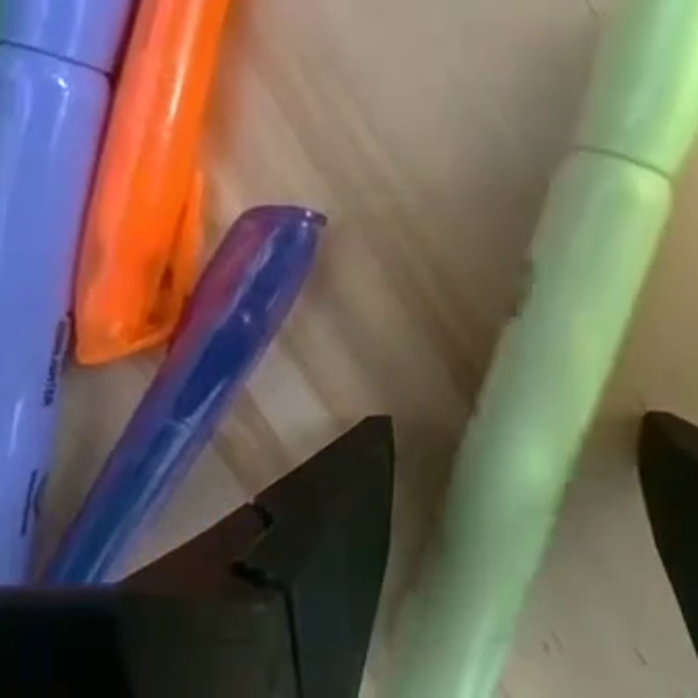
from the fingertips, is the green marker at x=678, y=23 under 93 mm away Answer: yep
